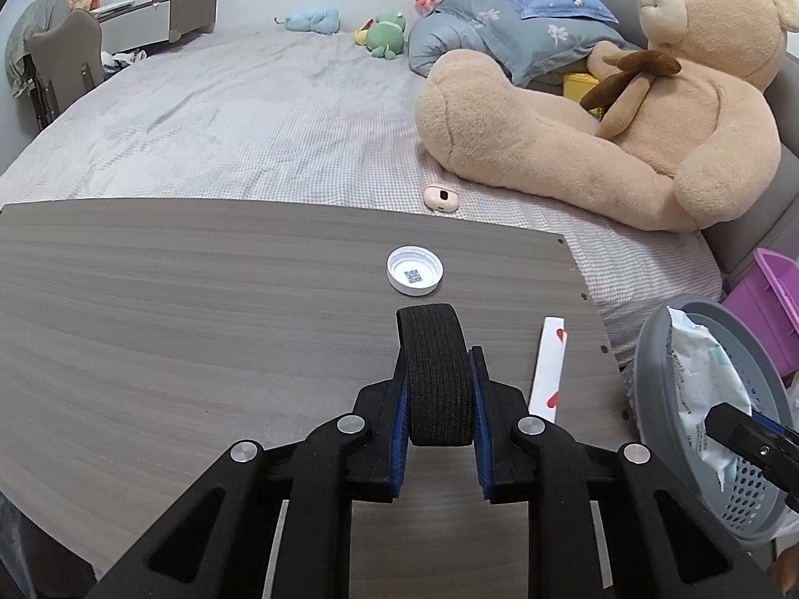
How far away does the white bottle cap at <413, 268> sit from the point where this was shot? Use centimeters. approx. 25.9 centimeters
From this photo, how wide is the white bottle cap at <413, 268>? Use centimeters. approx. 4.1 centimeters
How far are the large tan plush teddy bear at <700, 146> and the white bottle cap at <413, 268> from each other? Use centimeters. approx. 51.7 centimeters
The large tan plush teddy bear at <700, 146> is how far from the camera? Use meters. approx. 0.413 meters
